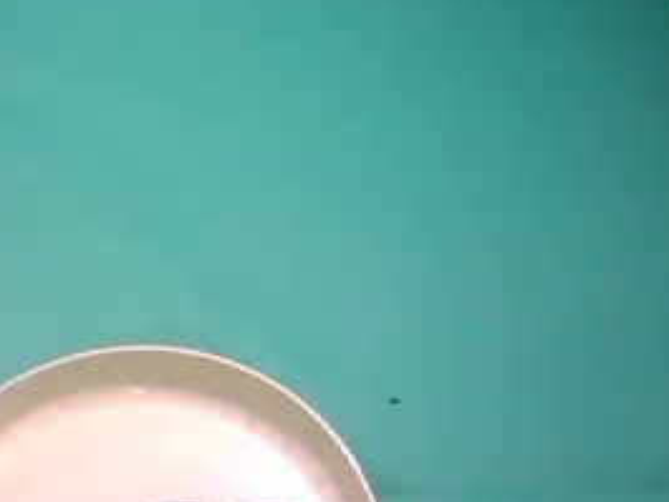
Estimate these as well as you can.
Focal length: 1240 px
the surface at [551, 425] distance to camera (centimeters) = 46.7
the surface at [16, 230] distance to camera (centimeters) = 50.2
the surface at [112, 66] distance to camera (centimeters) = 53.8
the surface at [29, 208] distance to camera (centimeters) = 50.7
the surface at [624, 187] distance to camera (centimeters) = 51.0
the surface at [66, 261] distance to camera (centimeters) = 49.6
